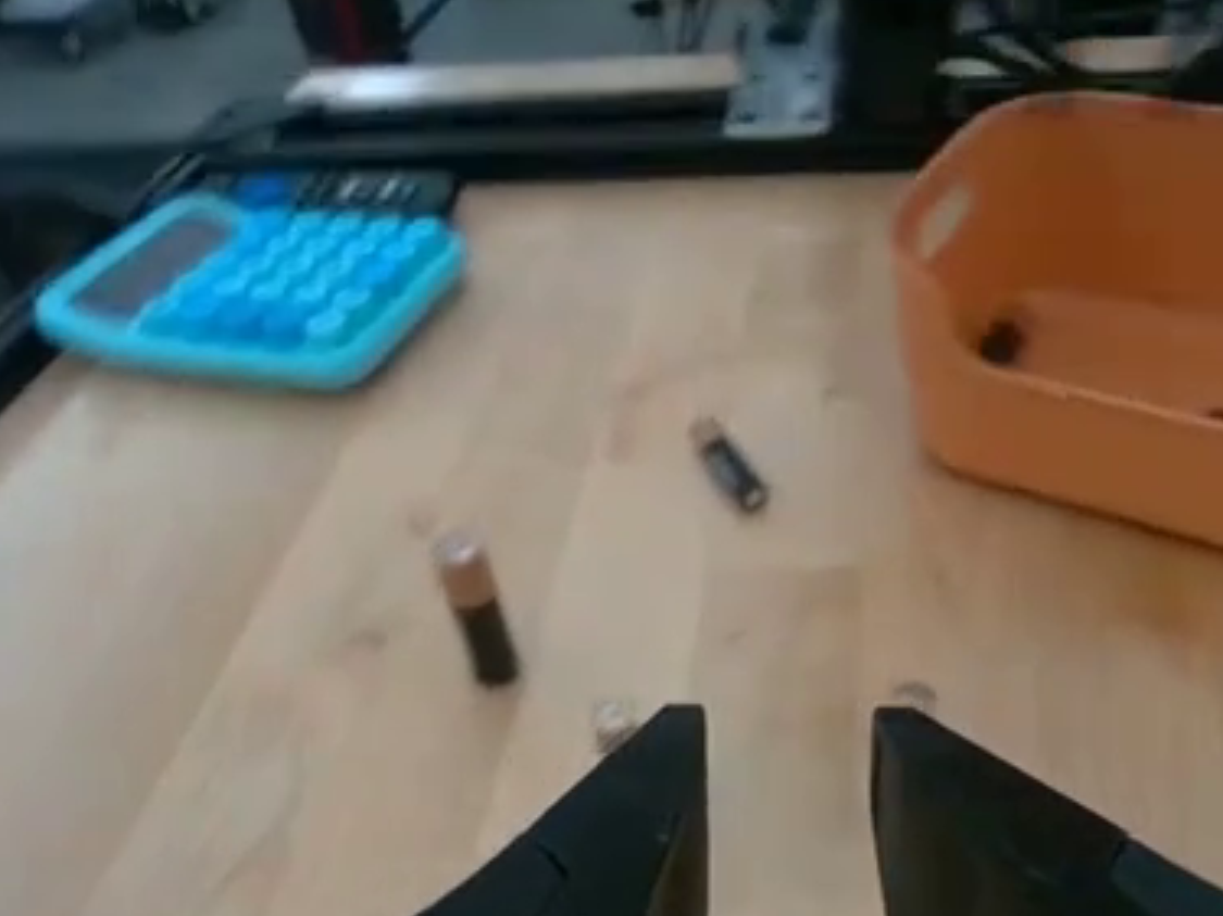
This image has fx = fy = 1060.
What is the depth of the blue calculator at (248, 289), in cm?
46.8
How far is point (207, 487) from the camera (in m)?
0.38
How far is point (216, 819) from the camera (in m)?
0.28
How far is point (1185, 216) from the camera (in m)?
0.38
